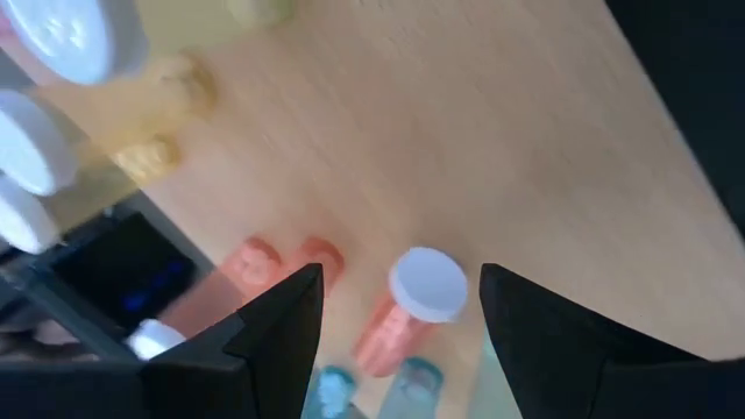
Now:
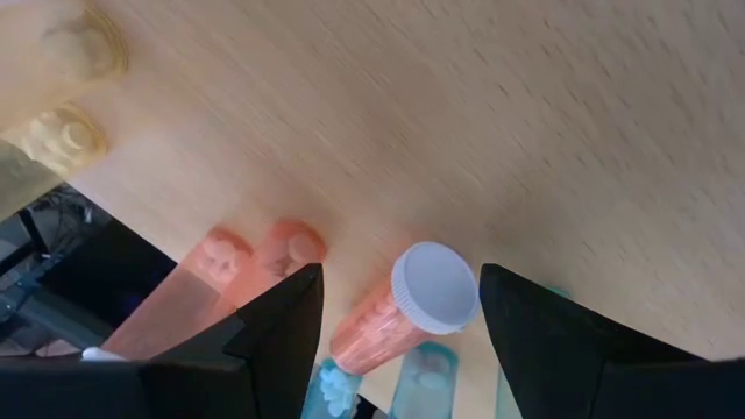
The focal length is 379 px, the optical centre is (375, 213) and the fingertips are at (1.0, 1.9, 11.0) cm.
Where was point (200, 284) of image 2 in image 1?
[232, 286]
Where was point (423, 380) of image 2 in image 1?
[410, 390]
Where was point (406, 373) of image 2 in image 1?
[396, 383]
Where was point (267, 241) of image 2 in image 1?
[295, 253]
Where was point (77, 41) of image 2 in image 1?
[183, 86]
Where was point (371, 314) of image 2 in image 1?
[382, 321]
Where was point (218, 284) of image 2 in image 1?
[247, 287]
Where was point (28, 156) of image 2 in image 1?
[118, 165]
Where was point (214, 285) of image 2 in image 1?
[243, 288]
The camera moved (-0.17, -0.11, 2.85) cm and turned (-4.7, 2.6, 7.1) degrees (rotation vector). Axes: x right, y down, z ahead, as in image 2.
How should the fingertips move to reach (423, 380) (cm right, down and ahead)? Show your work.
Same point in image 1: (410, 390)
Lens distortion: small
Without the rotation = (410, 390) rotated by (4.7, -2.6, -7.1) degrees = (411, 349)
Disparity in y = 349 - 380 = -31 px
Pixels from centre = 349 - 213 = 136 px
Depth = (focal length × move down - pixels from centre × move ahead) / disparity = (379 × (-0.11) - 136 × 2.85) / (-31) = (-41.69 - 387.6) / (-31) = -429.29 / (-31) = 13.8 cm
Right of the camera = (x - centre x) × depth / focal length = (423 - 375) × 13.8 / 379 = 1.7 cm
Down from the camera = (y - centre y) × depth / focal length = (380 - 213) × 13.8 / 379 = 6.1 cm
Offset = (right, down, depth) - fingertips = (1.7, 6.1, 13.8) - (1.0, 1.9, 11.0) = (0.7, 4.2, 2.8) cm
Would closing now pinch that exact spot? no
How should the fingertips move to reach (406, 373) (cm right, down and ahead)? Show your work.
Same point in image 1: (396, 383)
Lens distortion: small
Without the rotation = (396, 383) rotated by (4.7, -2.6, -7.1) degrees = (397, 344)
Disparity in y = 344 - 373 = -29 px
Pixels from centre = 344 - 213 = 131 px
Depth = (focal length × move down - pixels from centre × move ahead) / disparity = (379 × (-0.11) - 131 × 2.85) / (-29) = (-41.69 - 373.35) / (-29) = -415.04 / (-29) = 14.3 cm
Right of the camera = (x - centre x) × depth / focal length = (406 - 375) × 14.3 / 379 = 1.2 cm
Down from the camera = (y - centre y) × depth / focal length = (373 - 213) × 14.3 / 379 = 6.0 cm
Offset = (right, down, depth) - fingertips = (1.2, 6.0, 14.3) - (1.0, 1.9, 11.0) = (0.2, 4.1, 3.3) cm
Would closing now pinch that exact spot? no
